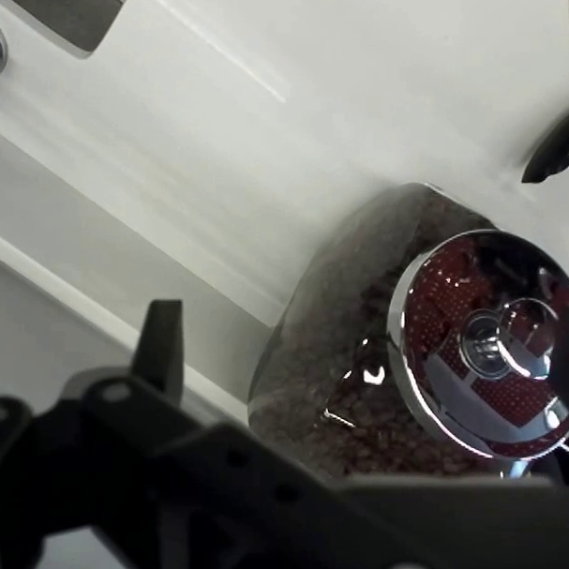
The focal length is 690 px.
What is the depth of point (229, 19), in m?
0.469
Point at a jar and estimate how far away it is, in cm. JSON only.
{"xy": [403, 391], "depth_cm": 37.0}
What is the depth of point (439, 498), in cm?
9.3
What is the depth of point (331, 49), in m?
0.467
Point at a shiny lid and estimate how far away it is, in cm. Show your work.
Pixel: (482, 294)
Edge pixels: (479, 454), (486, 231)
Size in pixels = sqrt((486 - 479)^2 + (454 - 231)^2) = 223 px
Real size: about 12.4 cm
Depth = focal length * real size / size in pixels = 690 * 12.4 / 223 = 38.4 cm
